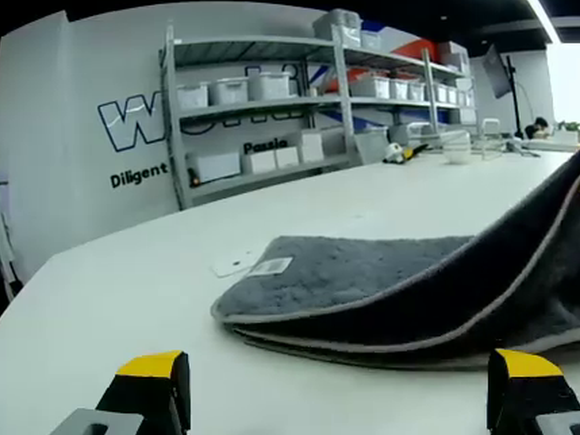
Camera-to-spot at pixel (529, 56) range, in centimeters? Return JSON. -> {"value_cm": 386}
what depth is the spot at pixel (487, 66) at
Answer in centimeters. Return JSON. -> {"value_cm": 165}
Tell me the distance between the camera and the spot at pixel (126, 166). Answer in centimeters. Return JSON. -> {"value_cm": 211}
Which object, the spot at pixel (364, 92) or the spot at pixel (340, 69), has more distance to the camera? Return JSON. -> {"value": "spot at pixel (364, 92)"}
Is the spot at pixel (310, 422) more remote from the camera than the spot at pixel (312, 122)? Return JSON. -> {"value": false}
